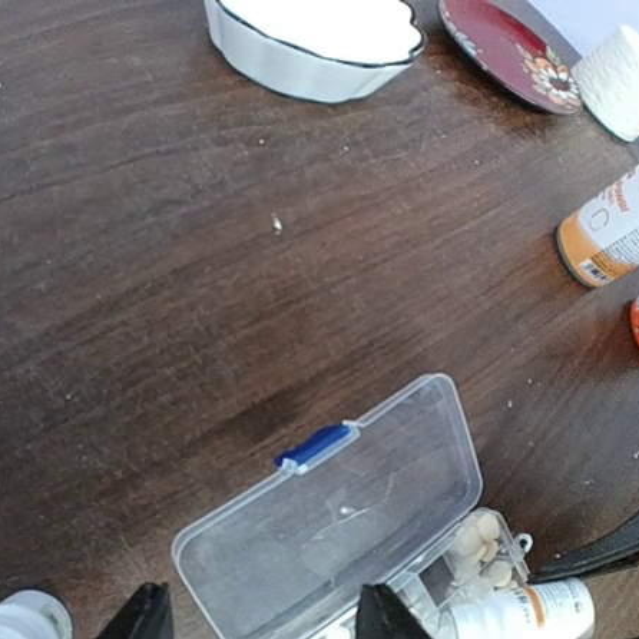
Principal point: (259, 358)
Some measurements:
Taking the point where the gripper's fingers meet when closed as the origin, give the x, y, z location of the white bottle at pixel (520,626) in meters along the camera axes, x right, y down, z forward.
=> (0.089, 0.040, 0.040)
